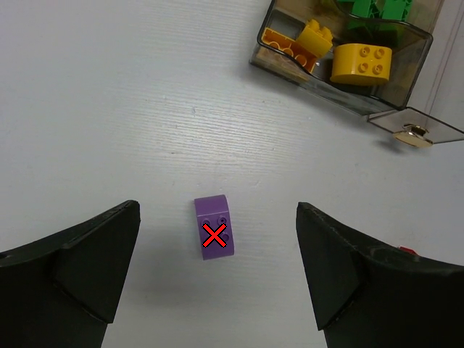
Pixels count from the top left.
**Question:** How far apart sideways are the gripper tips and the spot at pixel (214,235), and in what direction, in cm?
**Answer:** Left 0.7 cm

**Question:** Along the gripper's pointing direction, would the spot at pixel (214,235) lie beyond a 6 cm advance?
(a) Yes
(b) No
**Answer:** (b) No

